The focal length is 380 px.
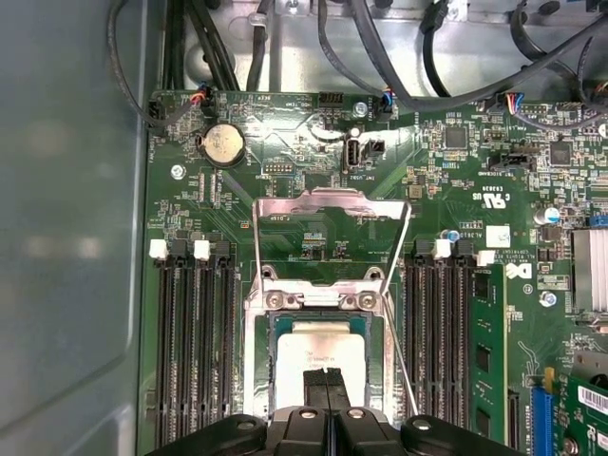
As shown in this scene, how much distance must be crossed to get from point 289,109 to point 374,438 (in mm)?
159

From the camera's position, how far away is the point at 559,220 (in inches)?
7.89

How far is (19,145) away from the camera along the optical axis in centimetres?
10.5

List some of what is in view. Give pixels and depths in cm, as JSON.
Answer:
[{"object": "square silver-topped cpu", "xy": [323, 345], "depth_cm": 18.4}, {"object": "metal-framed socket", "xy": [286, 300], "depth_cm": 18.8}]

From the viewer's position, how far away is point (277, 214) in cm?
19.5

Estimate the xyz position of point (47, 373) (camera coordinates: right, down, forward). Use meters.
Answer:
(-0.082, 0.046, 0.120)

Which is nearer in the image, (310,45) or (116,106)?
(116,106)

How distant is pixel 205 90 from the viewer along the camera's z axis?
0.179m

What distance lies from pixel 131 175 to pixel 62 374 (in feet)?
0.307

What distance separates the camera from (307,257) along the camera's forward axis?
0.194m

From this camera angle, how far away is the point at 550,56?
0.613 ft

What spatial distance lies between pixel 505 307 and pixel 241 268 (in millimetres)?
124

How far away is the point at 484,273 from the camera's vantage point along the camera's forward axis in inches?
7.02

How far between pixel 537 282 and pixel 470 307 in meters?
0.042

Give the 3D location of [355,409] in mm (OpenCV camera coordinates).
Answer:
(16, 54, 113)

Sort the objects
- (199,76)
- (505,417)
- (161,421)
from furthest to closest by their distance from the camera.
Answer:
(199,76) → (161,421) → (505,417)

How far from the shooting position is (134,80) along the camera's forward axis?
0.182 m
